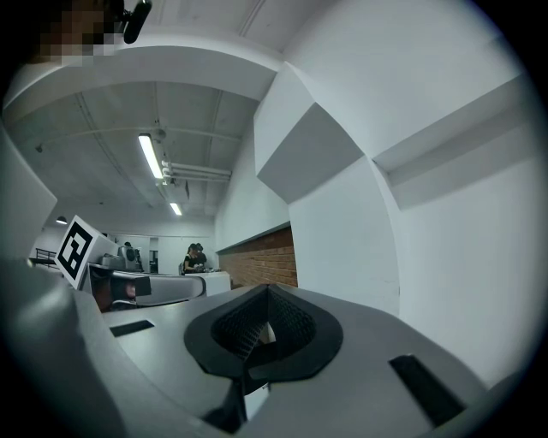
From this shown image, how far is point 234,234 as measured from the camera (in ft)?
6.00

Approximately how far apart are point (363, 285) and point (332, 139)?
0.43 metres

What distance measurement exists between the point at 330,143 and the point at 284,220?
509mm

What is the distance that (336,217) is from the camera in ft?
1.34

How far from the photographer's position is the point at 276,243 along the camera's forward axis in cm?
110.3

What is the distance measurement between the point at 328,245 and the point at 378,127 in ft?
1.39

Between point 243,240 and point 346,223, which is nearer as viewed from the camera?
point 346,223

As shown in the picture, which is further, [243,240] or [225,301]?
[243,240]

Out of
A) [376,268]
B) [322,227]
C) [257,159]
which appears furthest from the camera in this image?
[257,159]

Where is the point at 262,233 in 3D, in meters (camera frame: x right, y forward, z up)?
(-0.105, 1.115, -0.115)

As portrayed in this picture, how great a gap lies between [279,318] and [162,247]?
5297mm

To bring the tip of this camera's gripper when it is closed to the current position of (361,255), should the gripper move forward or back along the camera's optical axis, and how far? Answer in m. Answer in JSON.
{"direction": "forward", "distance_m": 0.219}

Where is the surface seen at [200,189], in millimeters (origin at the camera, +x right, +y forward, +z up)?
(-1895, 3020, 806)

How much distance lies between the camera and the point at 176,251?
12.434ft

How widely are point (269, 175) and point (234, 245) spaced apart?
1597 mm

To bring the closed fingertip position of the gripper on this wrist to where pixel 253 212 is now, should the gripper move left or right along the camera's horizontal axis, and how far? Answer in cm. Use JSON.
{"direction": "left", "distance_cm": 19.8}

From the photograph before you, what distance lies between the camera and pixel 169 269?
3527 mm

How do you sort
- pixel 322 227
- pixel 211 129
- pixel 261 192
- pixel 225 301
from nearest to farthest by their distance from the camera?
pixel 225 301 → pixel 322 227 → pixel 261 192 → pixel 211 129

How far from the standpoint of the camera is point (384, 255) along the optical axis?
0.880 ft

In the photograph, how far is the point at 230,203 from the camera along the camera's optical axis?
2.10 m

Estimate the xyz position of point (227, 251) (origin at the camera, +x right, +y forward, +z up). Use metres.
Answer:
(-1.110, 2.906, -0.716)

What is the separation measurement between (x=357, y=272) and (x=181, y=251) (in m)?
5.03

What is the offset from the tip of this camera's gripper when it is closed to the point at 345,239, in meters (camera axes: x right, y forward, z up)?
(0.232, 0.271, -0.008)

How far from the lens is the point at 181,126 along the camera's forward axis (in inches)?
55.39

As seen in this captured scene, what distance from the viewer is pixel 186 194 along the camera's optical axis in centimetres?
284.6

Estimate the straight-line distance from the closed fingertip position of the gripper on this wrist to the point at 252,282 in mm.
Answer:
1656
